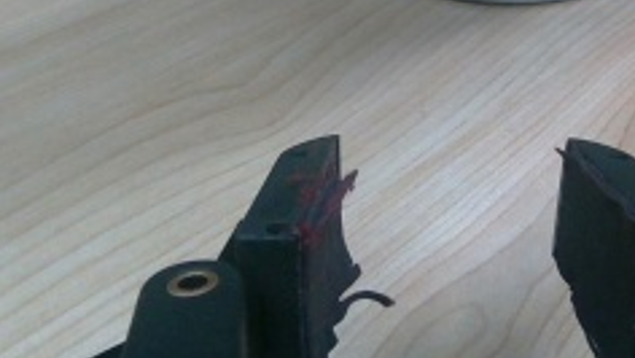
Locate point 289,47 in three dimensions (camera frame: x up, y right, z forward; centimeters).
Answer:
(5.0, -1.0, 22.3)

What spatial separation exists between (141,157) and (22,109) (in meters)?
0.057

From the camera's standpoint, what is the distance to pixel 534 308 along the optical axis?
14.0 centimetres

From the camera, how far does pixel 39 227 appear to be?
18.5 cm

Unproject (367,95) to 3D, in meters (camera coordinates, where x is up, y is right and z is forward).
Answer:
(0.029, 0.018, 0.199)

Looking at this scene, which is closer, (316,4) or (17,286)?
(17,286)

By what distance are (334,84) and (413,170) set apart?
49 mm

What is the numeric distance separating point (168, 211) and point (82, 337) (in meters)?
0.041

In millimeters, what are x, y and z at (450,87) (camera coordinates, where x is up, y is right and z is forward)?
(31, 46, 195)

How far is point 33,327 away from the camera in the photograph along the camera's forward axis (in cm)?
16.3

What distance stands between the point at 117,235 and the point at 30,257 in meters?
0.024

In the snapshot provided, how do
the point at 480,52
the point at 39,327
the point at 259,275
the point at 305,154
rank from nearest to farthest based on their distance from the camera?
the point at 259,275
the point at 305,154
the point at 39,327
the point at 480,52

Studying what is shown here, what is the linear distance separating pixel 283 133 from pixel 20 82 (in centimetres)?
10.9

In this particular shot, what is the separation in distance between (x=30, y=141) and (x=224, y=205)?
7.9cm

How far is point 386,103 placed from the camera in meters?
0.195

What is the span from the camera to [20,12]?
0.266 m

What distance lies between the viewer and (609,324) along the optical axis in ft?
0.262

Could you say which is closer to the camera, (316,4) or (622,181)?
(622,181)

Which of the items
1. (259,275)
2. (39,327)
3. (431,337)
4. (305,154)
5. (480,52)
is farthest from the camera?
(480,52)

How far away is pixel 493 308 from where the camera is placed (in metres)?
0.142

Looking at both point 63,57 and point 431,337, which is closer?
point 431,337

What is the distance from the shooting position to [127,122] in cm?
20.9

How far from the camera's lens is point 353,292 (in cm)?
15.3
